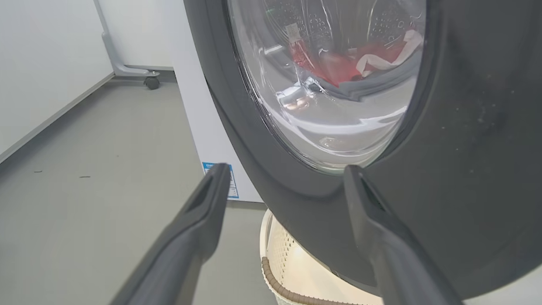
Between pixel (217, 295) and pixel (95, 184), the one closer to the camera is pixel (217, 295).
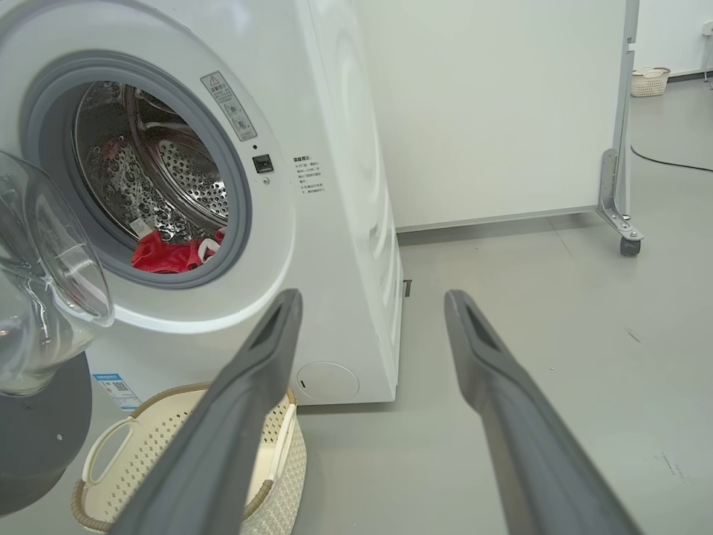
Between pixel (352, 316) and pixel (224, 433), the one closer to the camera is pixel (224, 433).
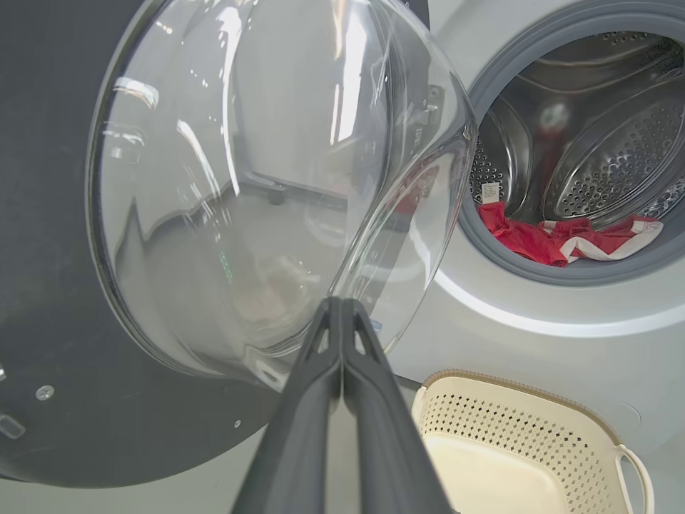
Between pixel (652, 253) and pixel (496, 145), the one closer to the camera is pixel (652, 253).
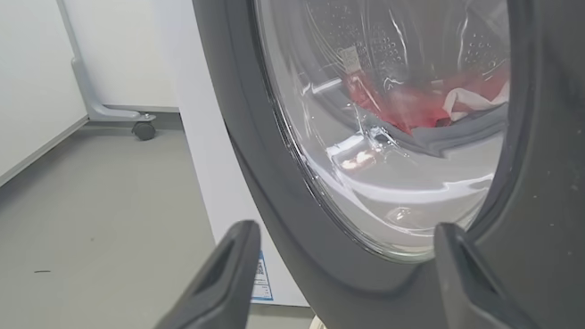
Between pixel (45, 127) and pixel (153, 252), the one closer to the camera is pixel (153, 252).
